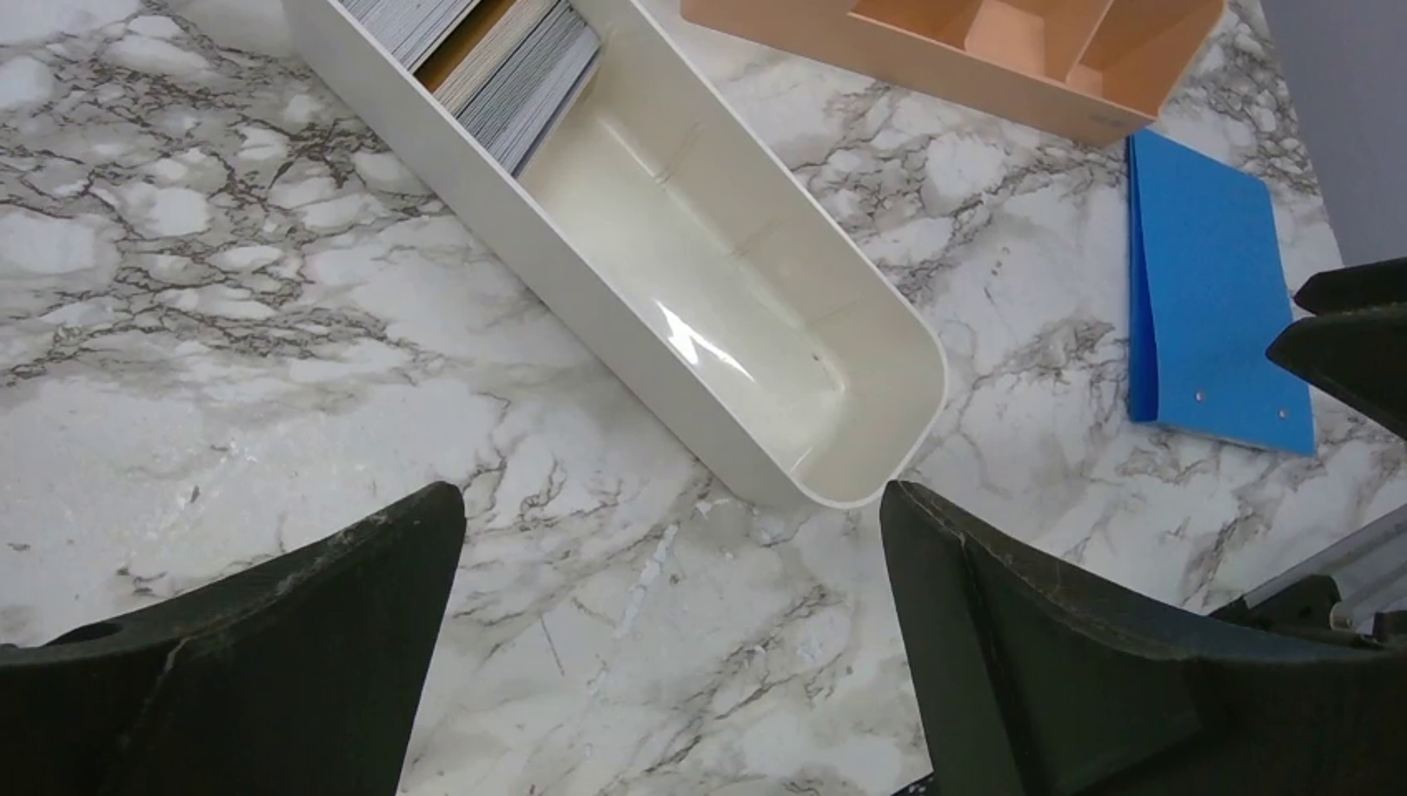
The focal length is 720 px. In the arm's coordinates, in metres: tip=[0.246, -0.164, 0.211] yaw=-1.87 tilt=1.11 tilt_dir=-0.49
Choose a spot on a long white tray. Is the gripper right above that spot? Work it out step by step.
Long white tray: at (681, 252)
Spot straight below the gripper: (534, 526)
Gap right in the image ≈ 0.067 m
Gap up in the image ≈ 0.141 m
Image right, in the arm's axes = (cos(yaw), sin(yaw)) = (cos(-1.87), sin(-1.87)) = (-0.295, -0.956)
Image up, in the arm's axes = (-sin(yaw), cos(yaw)) = (0.956, -0.295)
Move = gap right * image right + gap up * image up = 0.067 * (-0.295, -0.956) + 0.141 * (0.956, -0.295) = (0.115, -0.106) m
New position = tip + move = (0.246, -0.164) + (0.115, -0.106) = (0.361, -0.270) m
Length of the move = sqrt(0.115^2 + (-0.106)^2) = 0.156 m
Lined up (within 0.02 m)? 0.156 >= 0.02, so no
